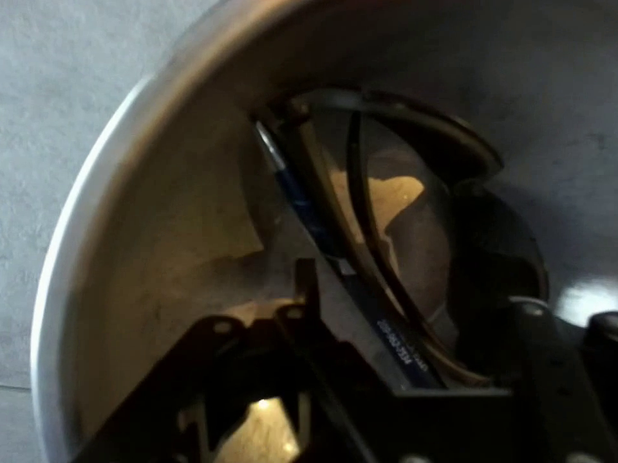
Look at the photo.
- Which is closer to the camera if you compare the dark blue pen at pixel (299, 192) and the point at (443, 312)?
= dark blue pen at pixel (299, 192)
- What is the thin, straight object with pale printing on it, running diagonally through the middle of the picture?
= a dark blue pen
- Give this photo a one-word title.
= Eyewear
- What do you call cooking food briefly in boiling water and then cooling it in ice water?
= blanching
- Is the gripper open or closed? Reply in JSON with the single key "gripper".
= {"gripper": "open"}
